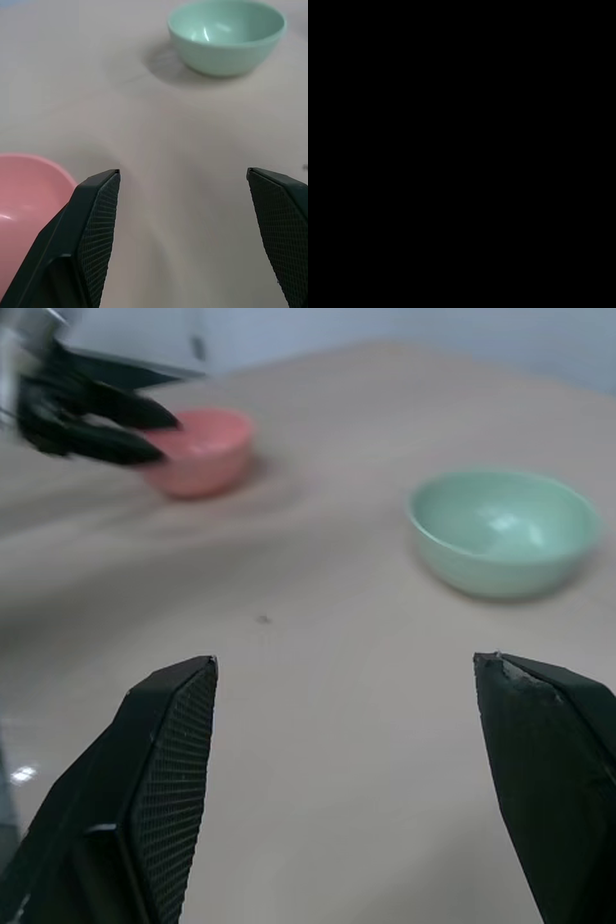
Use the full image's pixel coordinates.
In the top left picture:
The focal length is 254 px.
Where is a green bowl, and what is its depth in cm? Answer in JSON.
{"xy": [227, 34], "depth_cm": 33.7}
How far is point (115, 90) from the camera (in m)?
0.302
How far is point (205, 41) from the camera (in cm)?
34.3
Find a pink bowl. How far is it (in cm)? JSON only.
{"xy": [4, 221], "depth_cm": 19.0}
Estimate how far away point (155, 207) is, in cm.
19.8
